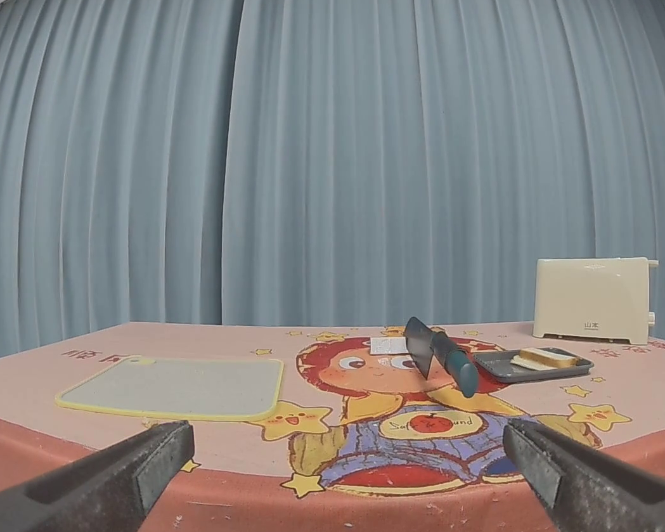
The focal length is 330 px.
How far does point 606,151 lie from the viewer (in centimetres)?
122.4

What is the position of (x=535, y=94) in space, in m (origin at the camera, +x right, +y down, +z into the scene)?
(0.910, -0.771, 1.237)

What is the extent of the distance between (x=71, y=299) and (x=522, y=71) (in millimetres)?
2361

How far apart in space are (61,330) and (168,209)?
85.2cm

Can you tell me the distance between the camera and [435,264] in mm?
1250

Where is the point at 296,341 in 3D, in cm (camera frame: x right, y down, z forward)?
(-7.0, 14.8, 63.9)

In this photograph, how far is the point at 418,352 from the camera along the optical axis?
0.444m

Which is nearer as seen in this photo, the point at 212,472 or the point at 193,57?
the point at 212,472

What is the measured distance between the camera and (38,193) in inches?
52.35

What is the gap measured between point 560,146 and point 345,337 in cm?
132.7

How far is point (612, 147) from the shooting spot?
1.221 meters

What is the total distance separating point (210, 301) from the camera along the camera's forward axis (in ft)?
4.191

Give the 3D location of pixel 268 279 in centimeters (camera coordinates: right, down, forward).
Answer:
(-25.1, 5.4, 128.5)

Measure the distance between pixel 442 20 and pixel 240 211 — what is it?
49.43 inches

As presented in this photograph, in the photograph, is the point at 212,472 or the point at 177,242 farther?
the point at 177,242

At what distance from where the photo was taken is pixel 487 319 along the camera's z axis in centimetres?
126.3

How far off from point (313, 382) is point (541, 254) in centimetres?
124.8

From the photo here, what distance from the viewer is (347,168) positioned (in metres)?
1.269

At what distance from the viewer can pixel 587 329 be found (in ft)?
1.701

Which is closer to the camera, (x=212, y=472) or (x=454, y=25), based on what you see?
(x=212, y=472)

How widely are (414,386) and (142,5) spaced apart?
209.7 centimetres
